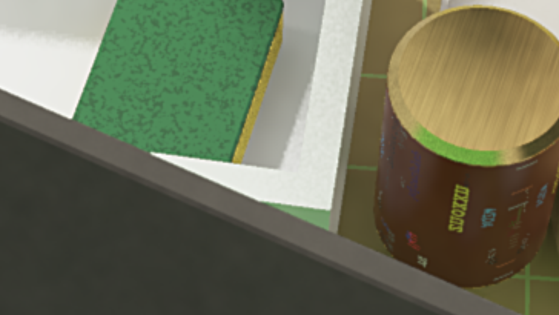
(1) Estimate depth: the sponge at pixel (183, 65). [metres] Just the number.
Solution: 1.000
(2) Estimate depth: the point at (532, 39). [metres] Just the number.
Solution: 0.920
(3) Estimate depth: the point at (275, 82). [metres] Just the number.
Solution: 1.034
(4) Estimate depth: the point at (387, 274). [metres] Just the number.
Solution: 0.518
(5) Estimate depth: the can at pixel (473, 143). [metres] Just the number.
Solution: 0.895
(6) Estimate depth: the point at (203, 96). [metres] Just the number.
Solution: 0.992
